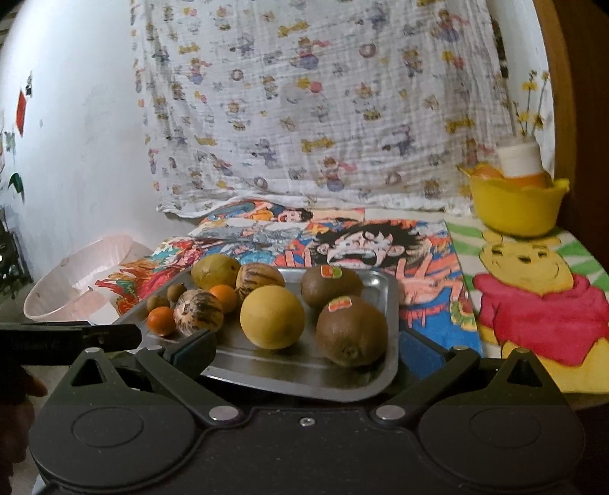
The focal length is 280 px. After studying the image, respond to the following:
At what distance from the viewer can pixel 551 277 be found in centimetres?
26.8

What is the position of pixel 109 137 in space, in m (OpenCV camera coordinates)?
(-0.771, -0.485, 0.826)

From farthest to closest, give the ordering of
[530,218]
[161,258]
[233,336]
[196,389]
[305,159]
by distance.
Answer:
[305,159]
[161,258]
[530,218]
[233,336]
[196,389]

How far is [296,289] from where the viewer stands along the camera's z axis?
1.126 feet

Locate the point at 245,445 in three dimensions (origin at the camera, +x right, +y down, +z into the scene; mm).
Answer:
(-12, 35, 46)

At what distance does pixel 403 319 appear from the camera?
25.6 cm

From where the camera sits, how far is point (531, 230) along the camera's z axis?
362 mm

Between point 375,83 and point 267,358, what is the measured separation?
1.769 feet

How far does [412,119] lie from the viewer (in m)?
0.496

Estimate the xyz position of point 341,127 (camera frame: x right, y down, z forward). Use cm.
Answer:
(7.0, -28.5, 55.2)

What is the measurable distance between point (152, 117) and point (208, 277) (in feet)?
2.318

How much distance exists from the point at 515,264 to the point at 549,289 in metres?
0.077

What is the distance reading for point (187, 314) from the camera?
24.8 centimetres

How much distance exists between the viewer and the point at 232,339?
0.861 feet

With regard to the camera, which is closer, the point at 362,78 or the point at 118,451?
the point at 118,451

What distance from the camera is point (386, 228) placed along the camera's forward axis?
482mm

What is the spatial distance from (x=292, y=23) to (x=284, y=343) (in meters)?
0.649

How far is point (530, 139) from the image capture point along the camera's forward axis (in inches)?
12.63

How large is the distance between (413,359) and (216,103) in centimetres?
73.3

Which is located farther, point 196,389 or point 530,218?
point 530,218

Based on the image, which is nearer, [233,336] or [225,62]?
[233,336]

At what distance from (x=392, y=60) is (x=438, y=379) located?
23.52 inches

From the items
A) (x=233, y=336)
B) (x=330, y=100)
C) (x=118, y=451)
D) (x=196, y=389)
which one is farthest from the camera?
(x=330, y=100)
